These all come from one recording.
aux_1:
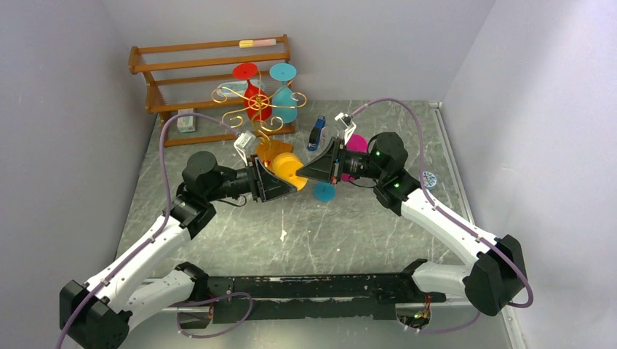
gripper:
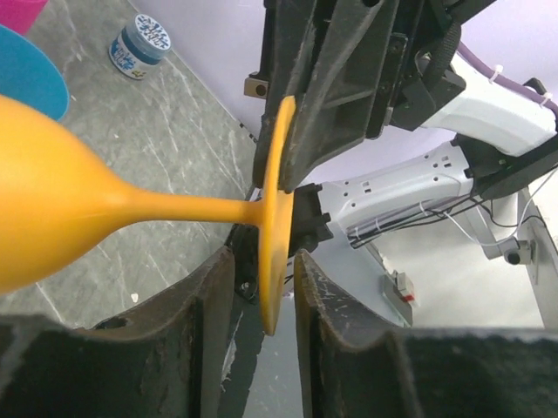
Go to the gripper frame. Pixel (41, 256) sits 4.4 inches from the camera.
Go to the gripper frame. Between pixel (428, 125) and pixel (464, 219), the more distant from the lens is pixel (464, 219).
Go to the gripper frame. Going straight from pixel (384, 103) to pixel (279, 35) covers 2.7 inches.
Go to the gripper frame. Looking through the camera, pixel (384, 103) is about 7.3 inches away.
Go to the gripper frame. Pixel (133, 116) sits 21.1 inches from the camera.
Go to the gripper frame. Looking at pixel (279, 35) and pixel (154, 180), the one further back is pixel (154, 180).
